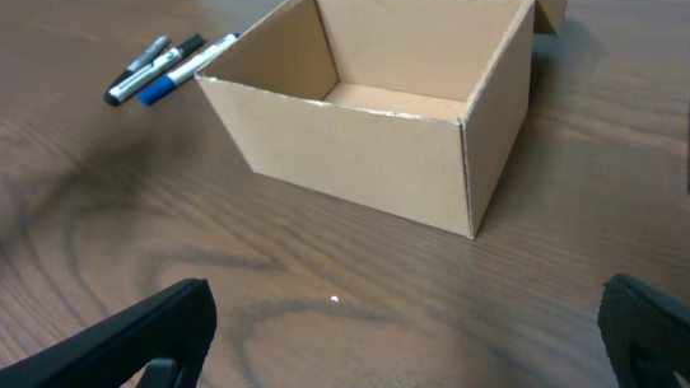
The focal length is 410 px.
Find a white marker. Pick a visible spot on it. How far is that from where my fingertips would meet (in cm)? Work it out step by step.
Where the fingertips would meet: at (401, 308), depth ≈ 9.5 cm
White marker: at (158, 89), depth ≈ 44.4 cm
Ahead = object depth - fingertip depth = 44.4 - 9.5 = 34.9 cm
Right of the fingertips ≈ -26.4 cm
Down from the fingertips ≈ -10.8 cm
Distance = sqrt(ahead^2 + right^2 + down^2) = sqrt(34.9^2 + (-26.4)^2 + (-10.8)^2) = 45.1 cm
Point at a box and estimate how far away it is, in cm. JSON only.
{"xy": [364, 89], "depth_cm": 39.6}
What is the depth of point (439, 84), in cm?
35.5
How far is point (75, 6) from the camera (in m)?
0.72
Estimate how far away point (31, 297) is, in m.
0.29
